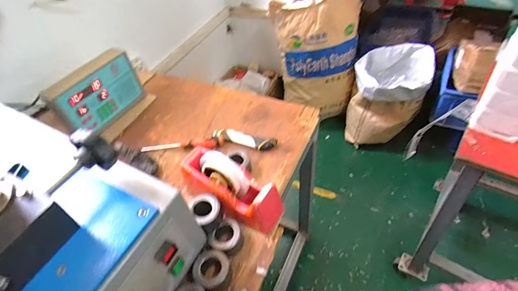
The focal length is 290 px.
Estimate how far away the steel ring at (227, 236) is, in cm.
54.2
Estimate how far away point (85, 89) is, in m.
0.743
